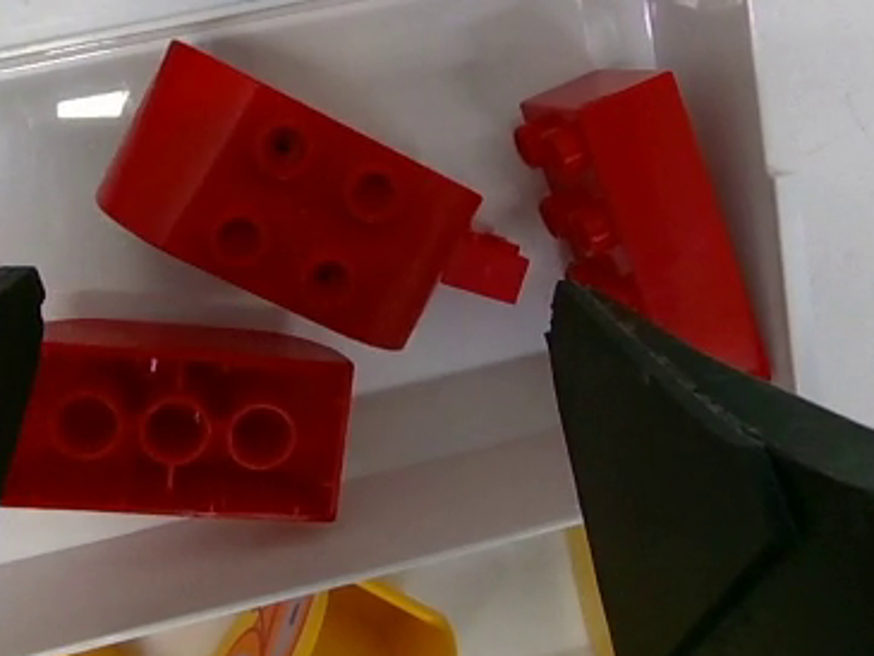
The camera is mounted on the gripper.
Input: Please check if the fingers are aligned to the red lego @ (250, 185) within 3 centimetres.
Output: yes
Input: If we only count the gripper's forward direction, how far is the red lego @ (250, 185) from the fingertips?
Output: ~1.5 centimetres
